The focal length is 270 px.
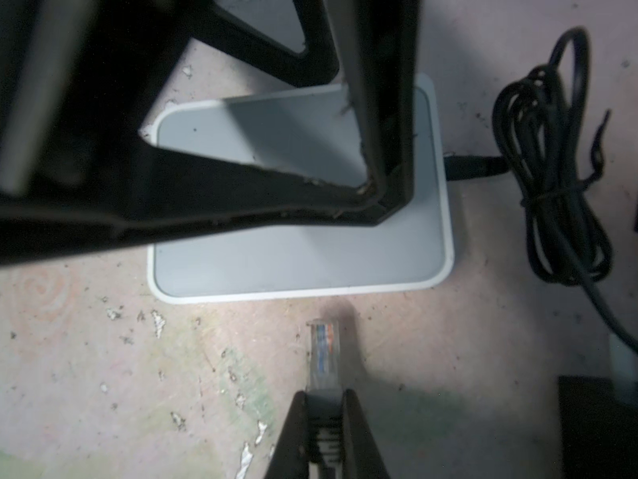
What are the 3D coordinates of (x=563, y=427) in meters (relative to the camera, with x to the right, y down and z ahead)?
(0.087, 0.063, 0.092)

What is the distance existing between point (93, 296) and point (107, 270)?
0.01m

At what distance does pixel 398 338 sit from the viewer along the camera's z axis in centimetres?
10.3

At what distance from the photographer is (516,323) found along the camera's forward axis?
10.0 cm

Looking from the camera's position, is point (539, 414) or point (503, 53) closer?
point (539, 414)

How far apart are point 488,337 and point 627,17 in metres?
0.14

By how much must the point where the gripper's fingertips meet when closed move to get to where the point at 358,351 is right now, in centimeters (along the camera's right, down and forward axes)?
(1.6, -1.3, 1.2)

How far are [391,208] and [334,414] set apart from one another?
63 mm

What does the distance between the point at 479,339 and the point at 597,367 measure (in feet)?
0.14

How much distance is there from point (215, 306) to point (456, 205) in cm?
10.7

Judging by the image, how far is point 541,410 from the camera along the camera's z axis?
94mm

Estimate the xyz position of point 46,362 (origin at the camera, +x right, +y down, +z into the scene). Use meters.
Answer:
(-0.120, 0.051, 0.117)

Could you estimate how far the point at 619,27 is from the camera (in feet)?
0.37

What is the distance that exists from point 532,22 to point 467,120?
0.05 metres

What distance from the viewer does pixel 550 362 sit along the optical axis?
9.6cm

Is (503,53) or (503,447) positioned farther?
(503,53)

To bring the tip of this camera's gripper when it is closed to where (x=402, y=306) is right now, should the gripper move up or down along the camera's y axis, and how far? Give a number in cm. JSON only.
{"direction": "up", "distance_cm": 2.9}

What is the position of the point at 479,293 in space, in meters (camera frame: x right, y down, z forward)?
(0.062, 0.020, 0.103)

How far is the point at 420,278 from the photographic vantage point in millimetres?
88

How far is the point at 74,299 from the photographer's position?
0.396ft

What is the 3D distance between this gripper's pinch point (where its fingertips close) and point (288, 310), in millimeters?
34

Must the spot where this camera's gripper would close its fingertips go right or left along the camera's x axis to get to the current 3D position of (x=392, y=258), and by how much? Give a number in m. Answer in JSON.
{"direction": "right", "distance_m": 0.024}

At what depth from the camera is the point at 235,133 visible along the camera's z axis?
10.6cm

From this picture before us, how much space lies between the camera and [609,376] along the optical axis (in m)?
0.09
